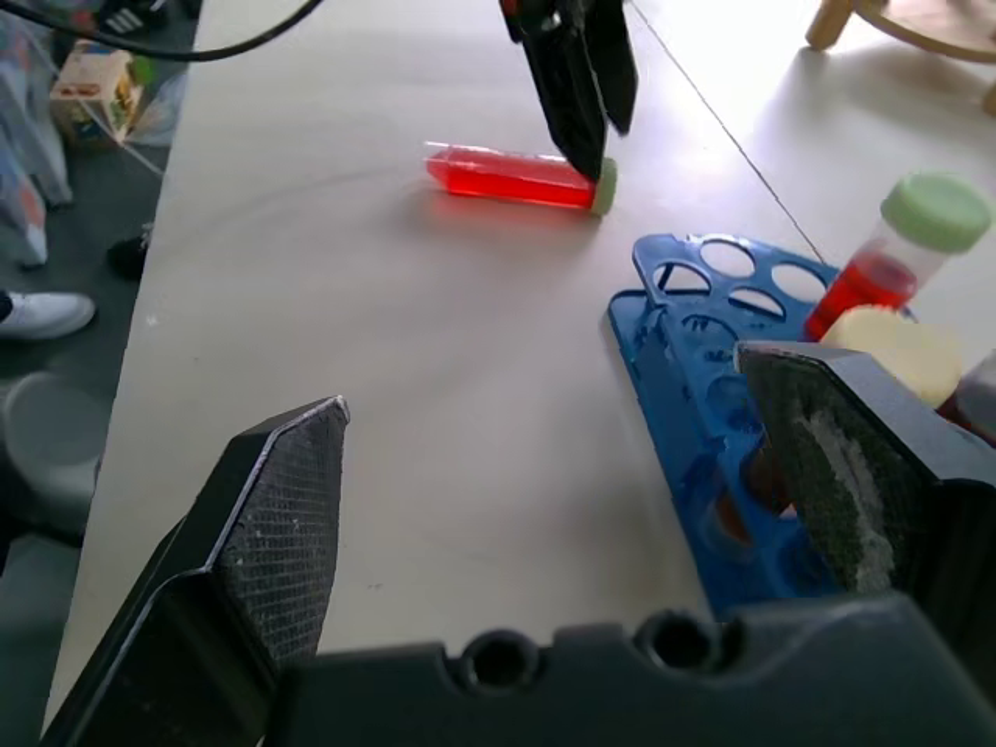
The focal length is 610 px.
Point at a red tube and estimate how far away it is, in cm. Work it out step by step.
Pixel: (475, 171)
Edge pixels: (429, 171), (613, 187)
Apparent size = sqrt((613 - 429)^2 + (187 - 171)^2) = 185 px
True size ≈ 10.9 cm
Distance = focal length * true size / apparent size = 610 * 10.9 / 185 = 35.9 cm
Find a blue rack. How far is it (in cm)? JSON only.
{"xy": [679, 330], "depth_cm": 27.0}
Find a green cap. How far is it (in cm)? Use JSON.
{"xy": [936, 210], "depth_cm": 21.5}
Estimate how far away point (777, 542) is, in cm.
21.2
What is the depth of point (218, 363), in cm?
27.1
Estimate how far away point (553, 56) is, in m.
0.276
